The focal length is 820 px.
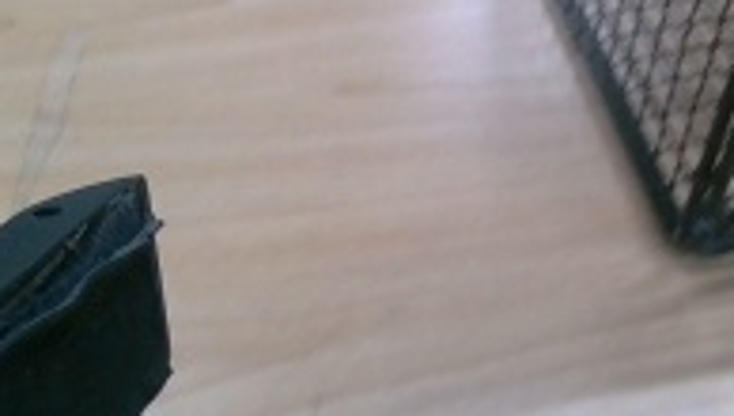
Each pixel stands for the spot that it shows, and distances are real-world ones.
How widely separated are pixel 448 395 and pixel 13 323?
13.7 centimetres

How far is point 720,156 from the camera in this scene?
173mm

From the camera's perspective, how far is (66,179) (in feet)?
0.82

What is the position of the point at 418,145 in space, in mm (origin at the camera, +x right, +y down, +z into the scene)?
(16, -19, 245)

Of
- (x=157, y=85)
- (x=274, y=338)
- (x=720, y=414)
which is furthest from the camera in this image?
(x=157, y=85)

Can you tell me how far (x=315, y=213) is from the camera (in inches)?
9.13

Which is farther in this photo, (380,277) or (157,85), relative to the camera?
(157,85)

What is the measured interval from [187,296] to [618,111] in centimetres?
13.5

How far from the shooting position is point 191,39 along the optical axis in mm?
287

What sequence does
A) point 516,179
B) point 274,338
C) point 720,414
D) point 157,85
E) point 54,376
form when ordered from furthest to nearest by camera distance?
point 157,85
point 516,179
point 274,338
point 720,414
point 54,376

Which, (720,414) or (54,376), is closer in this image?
(54,376)

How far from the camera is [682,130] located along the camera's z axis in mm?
238

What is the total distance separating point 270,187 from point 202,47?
0.07 metres

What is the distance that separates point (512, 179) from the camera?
0.23m

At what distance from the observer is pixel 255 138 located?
0.25m

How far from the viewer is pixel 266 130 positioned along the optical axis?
0.835ft

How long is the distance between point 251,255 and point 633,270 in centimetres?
10.1

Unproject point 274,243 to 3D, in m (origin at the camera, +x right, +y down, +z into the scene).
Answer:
(-0.024, 0.010, 0.226)

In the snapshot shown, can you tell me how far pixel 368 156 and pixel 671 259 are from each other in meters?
0.09

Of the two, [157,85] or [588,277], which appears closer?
[588,277]

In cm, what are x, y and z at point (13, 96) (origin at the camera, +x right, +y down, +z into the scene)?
(-11.0, -3.6, 27.7)

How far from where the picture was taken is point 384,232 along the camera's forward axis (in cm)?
22.5

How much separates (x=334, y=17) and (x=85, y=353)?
8.99 inches
